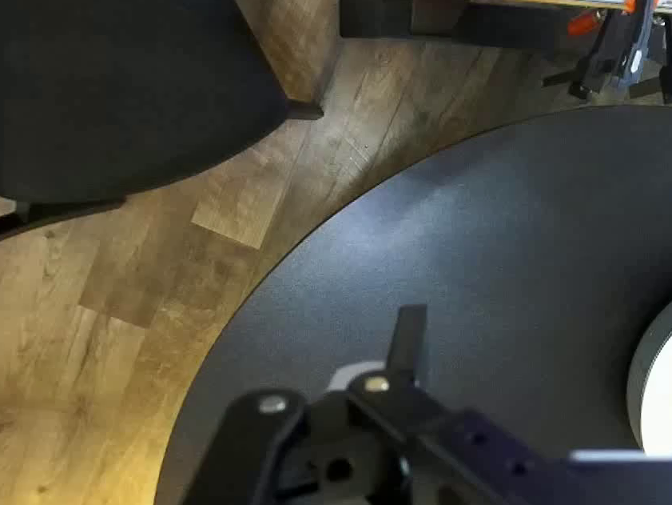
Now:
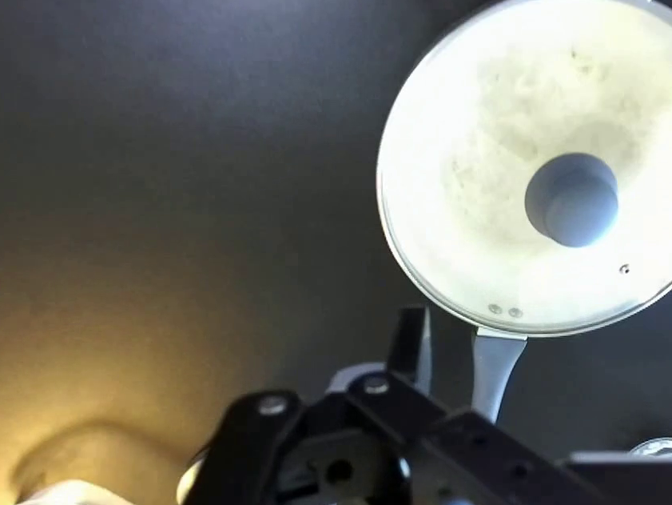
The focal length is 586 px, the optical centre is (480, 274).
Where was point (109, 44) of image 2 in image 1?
[441, 354]
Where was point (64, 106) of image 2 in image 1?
hidden
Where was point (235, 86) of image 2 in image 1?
[519, 366]
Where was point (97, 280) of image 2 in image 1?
out of view
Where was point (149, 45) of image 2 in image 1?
[466, 350]
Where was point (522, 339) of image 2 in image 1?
out of view
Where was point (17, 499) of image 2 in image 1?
out of view
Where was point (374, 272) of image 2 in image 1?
hidden
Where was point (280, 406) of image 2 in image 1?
on the gripper
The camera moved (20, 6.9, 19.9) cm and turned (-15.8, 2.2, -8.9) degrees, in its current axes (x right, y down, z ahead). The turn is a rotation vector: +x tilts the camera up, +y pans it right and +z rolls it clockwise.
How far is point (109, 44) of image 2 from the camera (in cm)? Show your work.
In image 1: (441, 354)
Lens distortion: small
With the camera's turn undone = (441, 354) rotated by (15.8, -2.2, 8.9) degrees = (419, 183)
Disparity in x = 419 - 109 = 310 px
Pixels from centre = 419 - 480 = -61 px
Depth = (focal length * move right - pixels from centre * move ahead) / disparity = (586 * 20 - (-61) * 19.9) / 310 = (11720 - (-1213.9)) / 310 = 12933.9 / 310 = 41.7 cm
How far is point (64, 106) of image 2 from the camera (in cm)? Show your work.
In image 1: hidden, so can't triangulate
Estimated depth: about 43.7 cm
